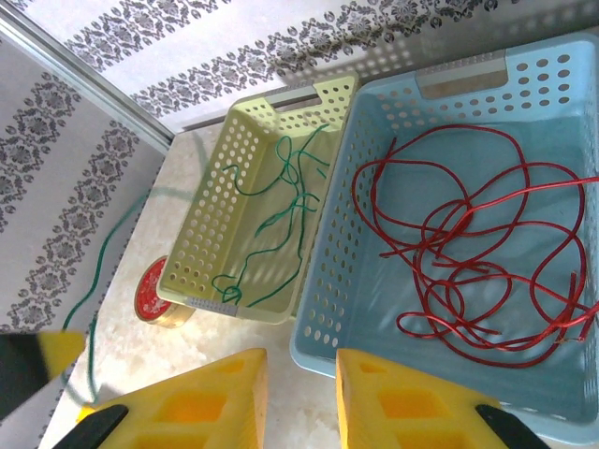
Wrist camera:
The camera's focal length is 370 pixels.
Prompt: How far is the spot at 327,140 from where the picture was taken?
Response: 512 mm.

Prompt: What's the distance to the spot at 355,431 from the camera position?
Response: 69 mm.

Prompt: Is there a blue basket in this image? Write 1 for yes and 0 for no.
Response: 1

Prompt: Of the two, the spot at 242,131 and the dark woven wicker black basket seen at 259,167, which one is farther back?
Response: Dark woven wicker black basket not visible.

